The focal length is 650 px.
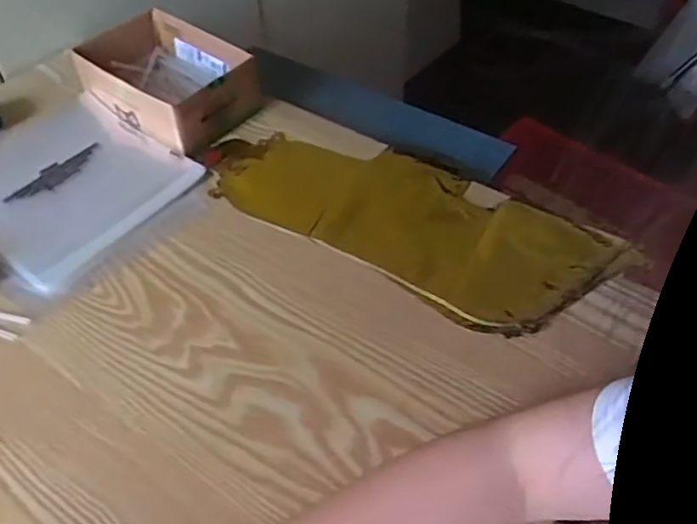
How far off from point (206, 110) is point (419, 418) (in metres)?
0.41

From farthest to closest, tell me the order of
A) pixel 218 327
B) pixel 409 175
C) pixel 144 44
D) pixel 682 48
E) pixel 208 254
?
pixel 682 48, pixel 144 44, pixel 409 175, pixel 208 254, pixel 218 327

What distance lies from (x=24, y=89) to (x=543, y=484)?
76.2 cm

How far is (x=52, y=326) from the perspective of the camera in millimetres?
582

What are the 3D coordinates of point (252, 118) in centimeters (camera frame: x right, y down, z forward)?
(-11.6, -17.2, 77.9)

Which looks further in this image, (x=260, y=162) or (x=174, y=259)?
(x=260, y=162)

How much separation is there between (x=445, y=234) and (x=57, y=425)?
38.9cm

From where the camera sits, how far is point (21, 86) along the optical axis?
2.712 feet

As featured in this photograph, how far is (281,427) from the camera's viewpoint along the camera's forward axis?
51.0cm

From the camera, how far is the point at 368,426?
51.1cm

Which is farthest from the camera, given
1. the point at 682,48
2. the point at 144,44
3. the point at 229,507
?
the point at 682,48

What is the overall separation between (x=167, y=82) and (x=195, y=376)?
0.42 m

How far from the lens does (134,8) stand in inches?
44.16

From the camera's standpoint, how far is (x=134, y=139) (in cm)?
75.9

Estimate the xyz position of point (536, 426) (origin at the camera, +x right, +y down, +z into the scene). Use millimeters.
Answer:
(120, 105, 414)

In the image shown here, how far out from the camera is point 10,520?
1.525ft

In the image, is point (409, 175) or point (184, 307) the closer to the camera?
point (184, 307)

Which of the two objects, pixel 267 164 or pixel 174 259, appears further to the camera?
pixel 267 164

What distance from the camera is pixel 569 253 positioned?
2.067ft

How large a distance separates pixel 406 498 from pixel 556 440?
0.326 ft

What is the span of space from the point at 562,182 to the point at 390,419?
0.91 m

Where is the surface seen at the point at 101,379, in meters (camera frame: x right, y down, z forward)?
(-0.207, 0.098, 0.544)

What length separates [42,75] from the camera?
0.85 metres
